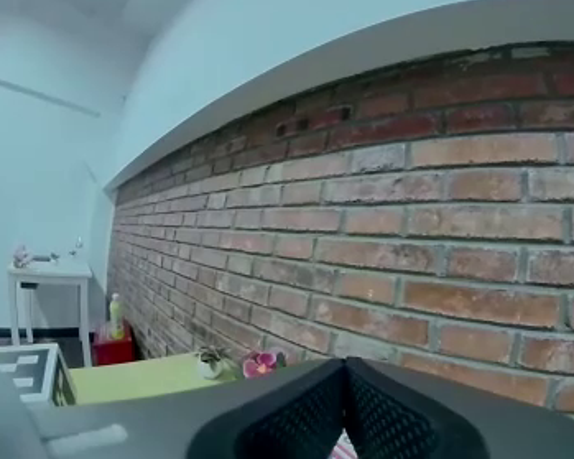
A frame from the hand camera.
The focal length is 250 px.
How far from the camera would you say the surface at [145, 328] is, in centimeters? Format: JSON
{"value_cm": 118.0}
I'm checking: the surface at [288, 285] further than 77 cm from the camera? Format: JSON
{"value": false}
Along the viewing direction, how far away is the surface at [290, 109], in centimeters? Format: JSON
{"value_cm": 61.6}
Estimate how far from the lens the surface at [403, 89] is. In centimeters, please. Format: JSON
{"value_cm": 39.9}
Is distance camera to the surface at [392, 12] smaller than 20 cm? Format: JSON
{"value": false}
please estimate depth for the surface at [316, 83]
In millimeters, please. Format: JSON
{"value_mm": 488}
